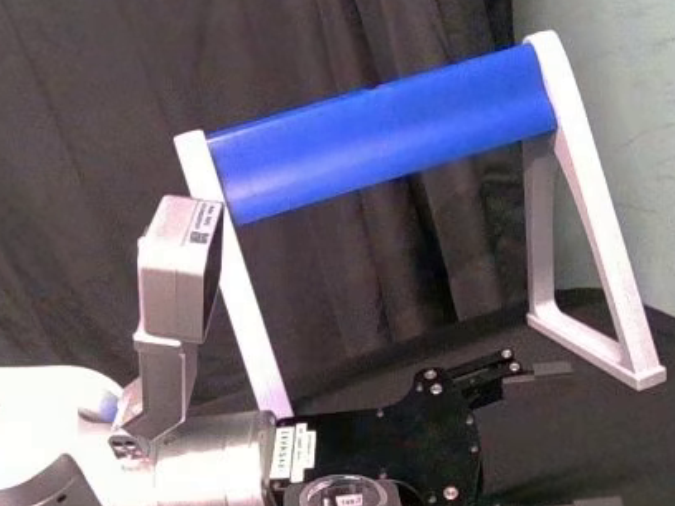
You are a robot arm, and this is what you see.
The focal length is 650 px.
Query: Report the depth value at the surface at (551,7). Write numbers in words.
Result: forty-five inches
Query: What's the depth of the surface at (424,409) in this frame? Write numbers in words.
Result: twelve inches
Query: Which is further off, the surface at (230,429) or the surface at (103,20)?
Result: the surface at (103,20)
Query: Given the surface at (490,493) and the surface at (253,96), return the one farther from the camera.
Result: the surface at (253,96)
